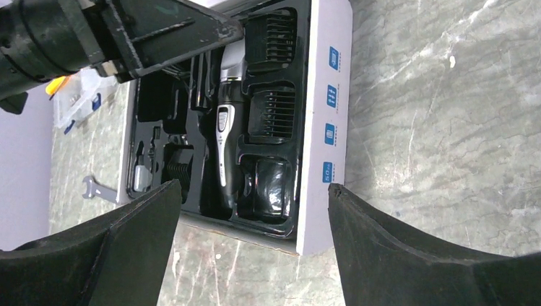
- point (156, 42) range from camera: 23 centimetres
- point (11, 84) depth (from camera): 22 centimetres
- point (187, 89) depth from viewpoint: 36 centimetres
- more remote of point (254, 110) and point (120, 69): point (254, 110)
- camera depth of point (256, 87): 27 centimetres
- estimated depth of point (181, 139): 34 centimetres
